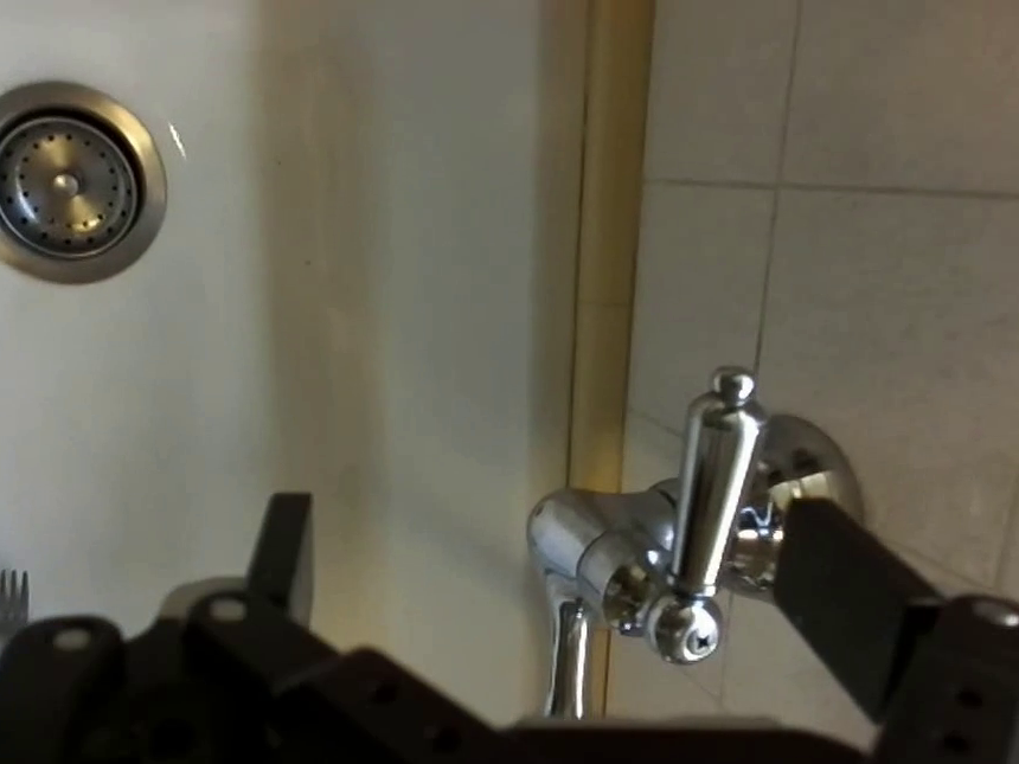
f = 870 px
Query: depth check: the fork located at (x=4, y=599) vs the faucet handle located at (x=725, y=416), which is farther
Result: the fork
